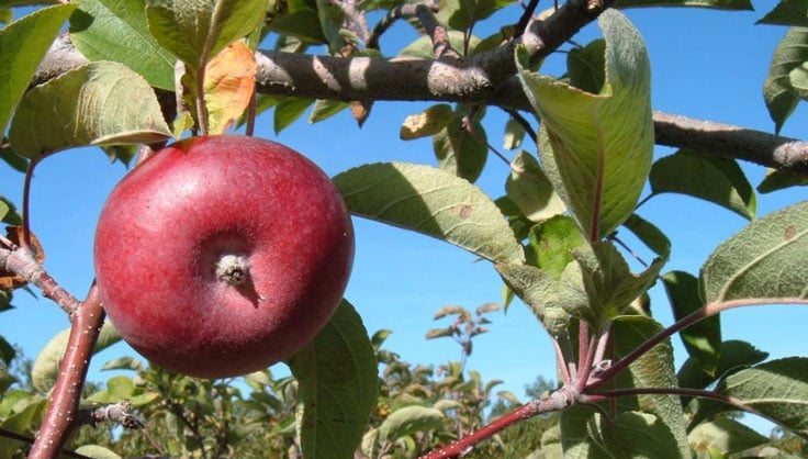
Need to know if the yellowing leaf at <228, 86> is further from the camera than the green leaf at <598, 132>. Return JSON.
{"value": true}

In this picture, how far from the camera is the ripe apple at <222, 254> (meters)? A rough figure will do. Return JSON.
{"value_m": 0.38}

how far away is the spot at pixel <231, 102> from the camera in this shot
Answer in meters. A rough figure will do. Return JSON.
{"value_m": 0.41}

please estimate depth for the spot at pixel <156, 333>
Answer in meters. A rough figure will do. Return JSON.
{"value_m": 0.37}

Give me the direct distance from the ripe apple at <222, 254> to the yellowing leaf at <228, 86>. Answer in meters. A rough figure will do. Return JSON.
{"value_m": 0.06}

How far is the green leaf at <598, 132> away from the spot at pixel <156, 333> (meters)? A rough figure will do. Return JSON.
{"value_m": 0.15}

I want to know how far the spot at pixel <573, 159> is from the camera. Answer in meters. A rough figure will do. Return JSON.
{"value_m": 0.37}

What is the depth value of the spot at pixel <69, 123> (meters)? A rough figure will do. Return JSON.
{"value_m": 0.41}

